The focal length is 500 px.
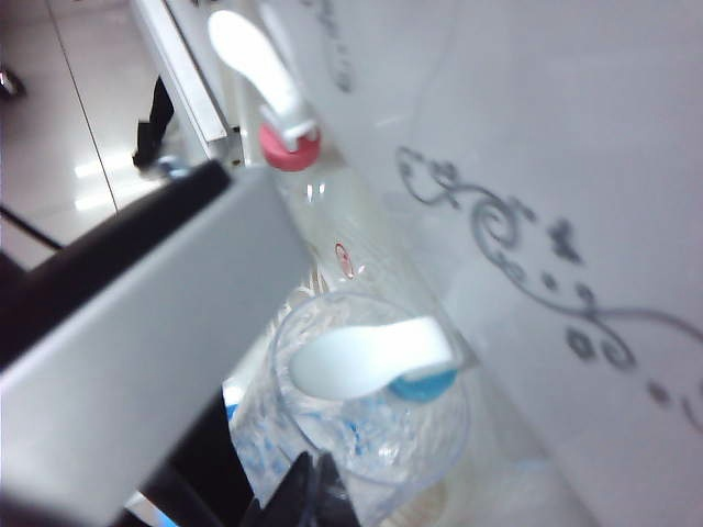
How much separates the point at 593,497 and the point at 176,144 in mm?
1219

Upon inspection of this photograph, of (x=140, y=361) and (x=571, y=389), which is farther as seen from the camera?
(x=571, y=389)

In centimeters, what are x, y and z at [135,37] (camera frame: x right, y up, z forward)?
(-59.3, 59.9, 134.0)

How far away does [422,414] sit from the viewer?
0.173 meters

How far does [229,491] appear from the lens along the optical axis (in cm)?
14.2

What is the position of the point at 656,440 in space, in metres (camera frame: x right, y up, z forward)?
(0.051, -0.030, 0.085)

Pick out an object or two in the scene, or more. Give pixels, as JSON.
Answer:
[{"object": "water dispenser", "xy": [572, 164]}, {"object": "cold water outlet", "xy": [423, 382]}, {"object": "plastic mug", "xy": [367, 440]}]

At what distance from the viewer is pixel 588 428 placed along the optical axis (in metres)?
0.100

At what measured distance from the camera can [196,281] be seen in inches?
2.85

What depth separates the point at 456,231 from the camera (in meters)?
0.114

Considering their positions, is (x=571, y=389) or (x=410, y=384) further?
(x=410, y=384)

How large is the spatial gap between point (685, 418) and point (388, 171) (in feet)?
0.276

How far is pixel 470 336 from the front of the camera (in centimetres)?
12.7

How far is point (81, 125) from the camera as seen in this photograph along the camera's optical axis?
3.860 feet

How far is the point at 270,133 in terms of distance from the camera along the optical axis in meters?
0.199

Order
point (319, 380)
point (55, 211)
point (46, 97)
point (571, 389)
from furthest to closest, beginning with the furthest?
point (46, 97) → point (55, 211) → point (319, 380) → point (571, 389)

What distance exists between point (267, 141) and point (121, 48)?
1.357 m

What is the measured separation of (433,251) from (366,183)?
1.32 inches
